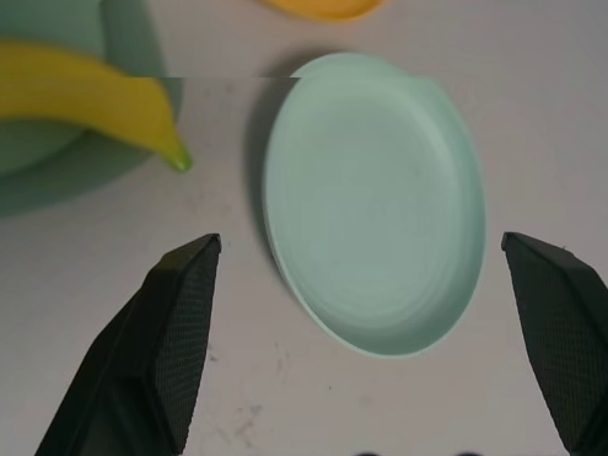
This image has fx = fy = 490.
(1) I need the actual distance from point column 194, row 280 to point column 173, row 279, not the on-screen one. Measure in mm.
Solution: Approximately 8 mm
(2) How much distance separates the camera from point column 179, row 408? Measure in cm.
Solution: Approximately 9.4 cm
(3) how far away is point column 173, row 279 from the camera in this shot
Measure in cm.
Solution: Approximately 9.9 cm
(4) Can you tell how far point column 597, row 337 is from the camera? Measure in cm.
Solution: Approximately 8.2 cm
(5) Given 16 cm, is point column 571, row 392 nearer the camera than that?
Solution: Yep
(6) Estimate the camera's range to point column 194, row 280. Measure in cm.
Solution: Approximately 10.6 cm
